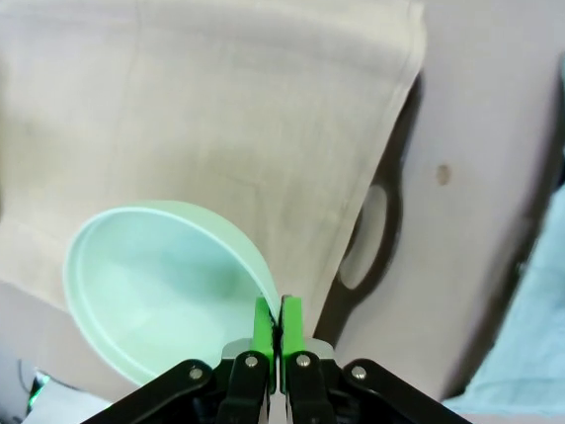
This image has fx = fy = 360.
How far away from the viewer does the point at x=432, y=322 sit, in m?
0.296m
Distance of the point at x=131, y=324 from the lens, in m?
0.168m
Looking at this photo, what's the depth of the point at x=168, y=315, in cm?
17.2cm
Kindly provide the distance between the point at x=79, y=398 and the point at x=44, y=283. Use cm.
32.5cm
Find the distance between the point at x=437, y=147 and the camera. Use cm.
25.7cm
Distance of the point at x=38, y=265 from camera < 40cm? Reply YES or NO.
YES
